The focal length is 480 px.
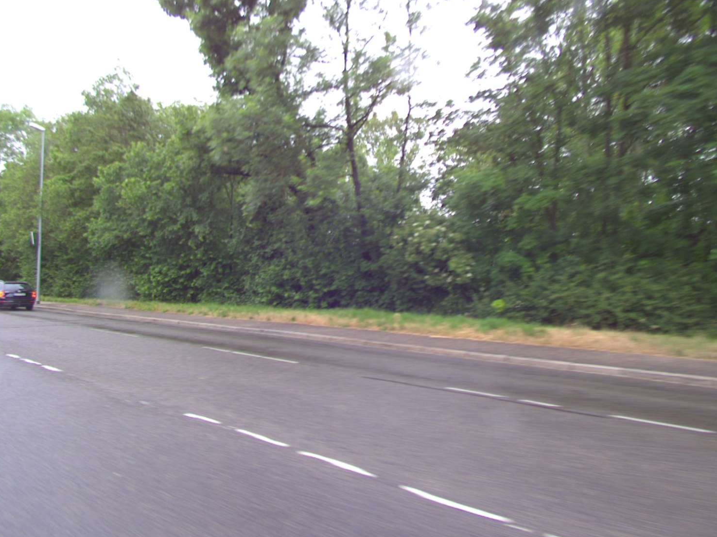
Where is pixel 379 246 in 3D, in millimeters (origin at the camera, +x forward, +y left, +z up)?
(16614, -716, 728)

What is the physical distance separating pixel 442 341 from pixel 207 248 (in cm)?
1403

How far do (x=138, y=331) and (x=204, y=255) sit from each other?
8007mm

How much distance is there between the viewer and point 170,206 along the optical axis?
22.8 m

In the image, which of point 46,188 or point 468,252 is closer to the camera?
point 468,252

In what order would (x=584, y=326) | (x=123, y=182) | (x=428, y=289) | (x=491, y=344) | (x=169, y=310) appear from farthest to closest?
(x=123, y=182)
(x=169, y=310)
(x=428, y=289)
(x=584, y=326)
(x=491, y=344)

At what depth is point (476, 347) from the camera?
11.3m

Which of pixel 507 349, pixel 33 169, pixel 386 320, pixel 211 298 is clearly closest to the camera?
pixel 507 349

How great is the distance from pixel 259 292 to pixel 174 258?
6.40 metres

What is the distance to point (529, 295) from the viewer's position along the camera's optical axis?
13.8 metres

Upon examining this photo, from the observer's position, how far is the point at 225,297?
2240 cm

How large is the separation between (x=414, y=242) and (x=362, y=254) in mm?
3023

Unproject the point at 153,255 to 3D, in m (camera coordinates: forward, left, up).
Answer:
(24.41, 10.52, 0.66)

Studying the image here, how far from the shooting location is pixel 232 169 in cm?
2166

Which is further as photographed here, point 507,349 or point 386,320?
point 386,320

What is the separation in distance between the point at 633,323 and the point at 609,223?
2578mm

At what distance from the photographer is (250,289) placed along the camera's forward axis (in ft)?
69.2

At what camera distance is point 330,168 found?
14.7m

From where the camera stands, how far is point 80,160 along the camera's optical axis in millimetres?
29102

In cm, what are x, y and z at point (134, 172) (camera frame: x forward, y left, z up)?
(2610, 1230, 514)

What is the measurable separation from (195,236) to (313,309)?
732 cm

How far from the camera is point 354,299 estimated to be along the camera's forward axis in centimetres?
1817

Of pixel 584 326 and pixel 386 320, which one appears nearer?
pixel 584 326
